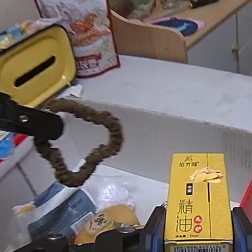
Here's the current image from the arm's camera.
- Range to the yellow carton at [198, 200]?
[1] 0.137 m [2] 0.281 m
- 1
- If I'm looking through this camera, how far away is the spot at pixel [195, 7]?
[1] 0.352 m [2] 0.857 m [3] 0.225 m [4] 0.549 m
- 2
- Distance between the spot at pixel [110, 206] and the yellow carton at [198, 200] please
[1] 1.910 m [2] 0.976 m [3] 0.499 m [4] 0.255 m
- 4
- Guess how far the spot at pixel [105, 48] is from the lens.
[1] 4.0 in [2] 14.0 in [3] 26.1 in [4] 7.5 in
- 3
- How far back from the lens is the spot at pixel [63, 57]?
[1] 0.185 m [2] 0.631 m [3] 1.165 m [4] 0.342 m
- 2
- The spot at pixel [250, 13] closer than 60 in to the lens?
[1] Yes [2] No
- 1
